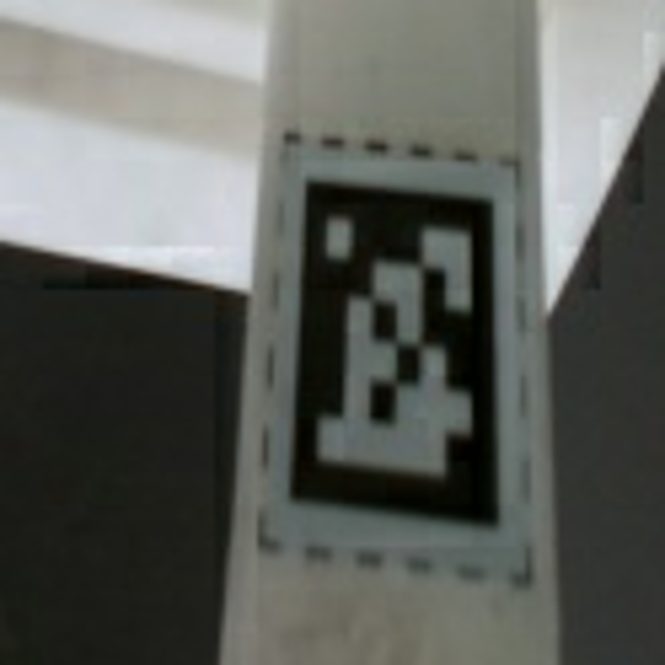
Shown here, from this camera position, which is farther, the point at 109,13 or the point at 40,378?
the point at 40,378

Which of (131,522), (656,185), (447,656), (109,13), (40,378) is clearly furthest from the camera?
(131,522)

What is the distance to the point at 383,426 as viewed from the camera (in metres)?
0.08

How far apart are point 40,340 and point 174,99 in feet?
0.29

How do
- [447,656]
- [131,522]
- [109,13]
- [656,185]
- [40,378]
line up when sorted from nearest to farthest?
[447,656]
[109,13]
[656,185]
[40,378]
[131,522]

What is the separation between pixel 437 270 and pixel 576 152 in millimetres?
69

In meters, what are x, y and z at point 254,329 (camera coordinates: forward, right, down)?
(0.085, -0.008, 0.000)

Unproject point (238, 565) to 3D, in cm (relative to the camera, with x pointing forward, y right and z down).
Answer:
(8.0, -0.9, 1.2)

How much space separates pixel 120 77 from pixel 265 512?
7.1cm

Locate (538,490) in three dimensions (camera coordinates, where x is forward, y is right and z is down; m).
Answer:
(0.082, 0.020, 0.008)

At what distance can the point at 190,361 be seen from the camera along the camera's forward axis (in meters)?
0.22

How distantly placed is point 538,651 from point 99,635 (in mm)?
231

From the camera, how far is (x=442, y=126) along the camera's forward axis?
0.09 meters

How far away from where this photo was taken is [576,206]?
0.500 feet

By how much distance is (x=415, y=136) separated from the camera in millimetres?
90

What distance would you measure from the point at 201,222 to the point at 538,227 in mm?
75

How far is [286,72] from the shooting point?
92mm

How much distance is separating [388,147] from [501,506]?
24 mm

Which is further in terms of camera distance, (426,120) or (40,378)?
(40,378)

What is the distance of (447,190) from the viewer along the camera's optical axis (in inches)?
3.50

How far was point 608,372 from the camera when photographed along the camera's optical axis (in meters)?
0.23

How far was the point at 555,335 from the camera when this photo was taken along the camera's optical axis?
8.53 inches
